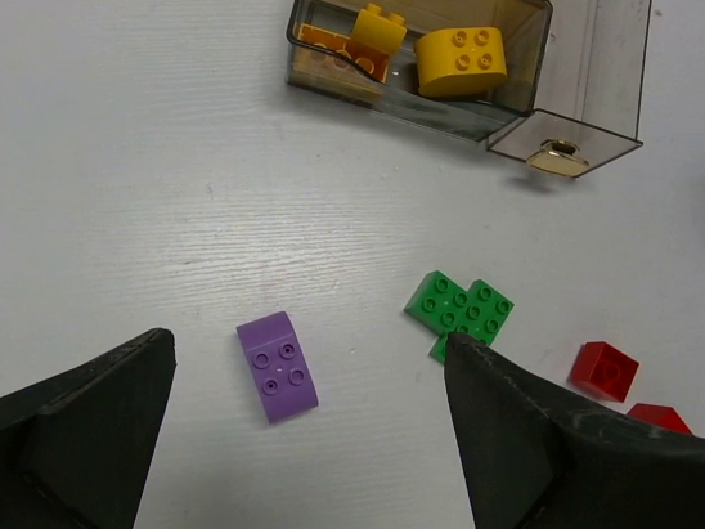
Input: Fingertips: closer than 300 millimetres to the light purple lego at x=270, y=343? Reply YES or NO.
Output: YES
